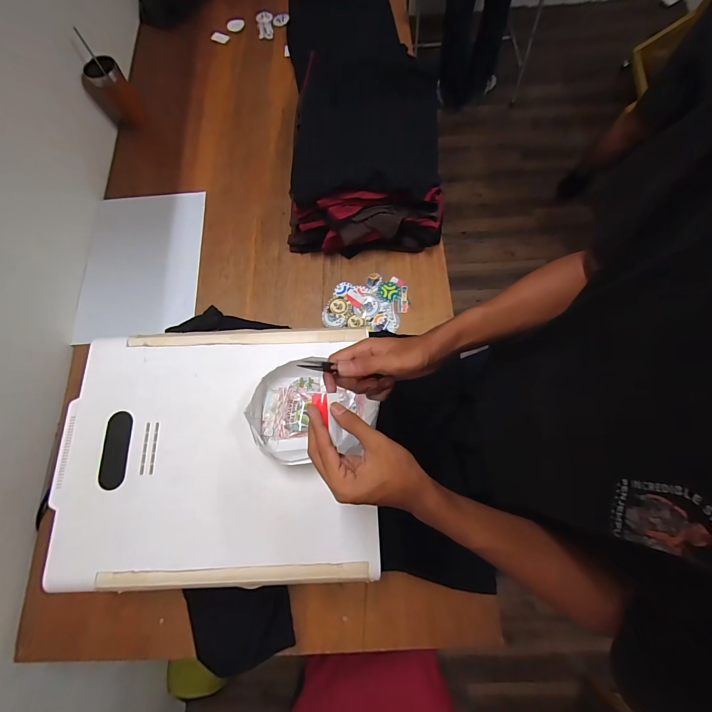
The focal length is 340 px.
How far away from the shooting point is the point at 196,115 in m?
0.990

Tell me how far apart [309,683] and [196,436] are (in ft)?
2.344

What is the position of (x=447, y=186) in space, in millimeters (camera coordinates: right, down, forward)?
(492, -921, 1807)

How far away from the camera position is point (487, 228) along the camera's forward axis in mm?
1743

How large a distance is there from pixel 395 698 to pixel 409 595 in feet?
1.254

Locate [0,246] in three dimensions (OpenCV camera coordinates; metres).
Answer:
(-0.787, -0.244, 0.740)

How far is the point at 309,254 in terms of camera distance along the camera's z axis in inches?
32.76

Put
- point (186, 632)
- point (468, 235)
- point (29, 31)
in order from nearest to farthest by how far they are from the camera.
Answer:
point (186, 632) → point (29, 31) → point (468, 235)

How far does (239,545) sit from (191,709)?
4.174 ft

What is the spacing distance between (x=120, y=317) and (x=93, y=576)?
23.68 inches

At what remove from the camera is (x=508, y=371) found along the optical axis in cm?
46.7

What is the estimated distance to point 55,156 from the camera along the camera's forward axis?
0.846 m

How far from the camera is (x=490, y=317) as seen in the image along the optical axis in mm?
417

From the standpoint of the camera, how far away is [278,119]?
99.6 centimetres

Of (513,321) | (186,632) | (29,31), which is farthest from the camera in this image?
(29,31)

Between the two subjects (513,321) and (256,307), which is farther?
(256,307)

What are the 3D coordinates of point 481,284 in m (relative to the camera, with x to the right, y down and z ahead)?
(0.619, -0.354, 1.656)

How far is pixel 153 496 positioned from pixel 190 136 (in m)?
1.027

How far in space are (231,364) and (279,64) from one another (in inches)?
39.78

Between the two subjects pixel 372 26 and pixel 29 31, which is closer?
pixel 29 31

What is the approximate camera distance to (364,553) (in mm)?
507

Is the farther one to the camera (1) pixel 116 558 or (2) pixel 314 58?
(2) pixel 314 58

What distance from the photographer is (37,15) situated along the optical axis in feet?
2.501
